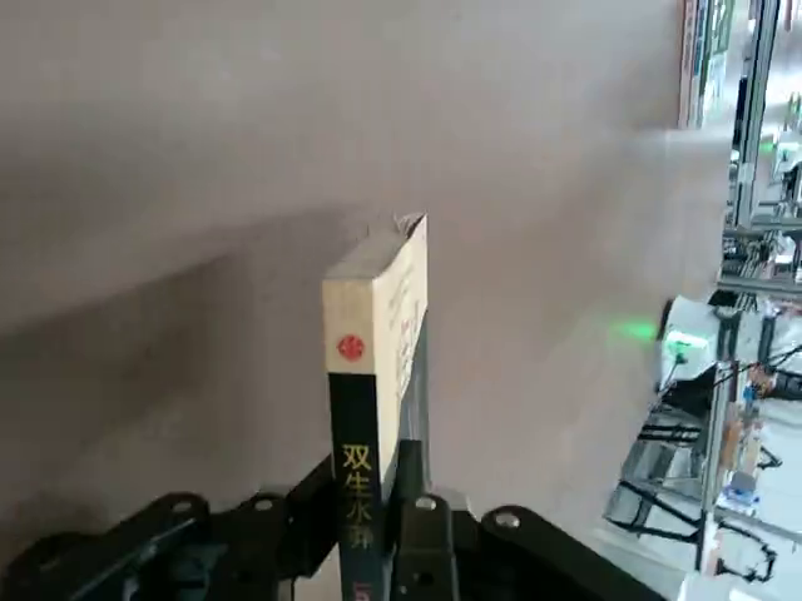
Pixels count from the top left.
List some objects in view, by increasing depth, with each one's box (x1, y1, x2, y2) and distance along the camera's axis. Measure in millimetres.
book: [322, 214, 430, 601]; 92 mm
book: [678, 0, 698, 129]; 960 mm
metal frame: [733, 0, 779, 227]; 1946 mm

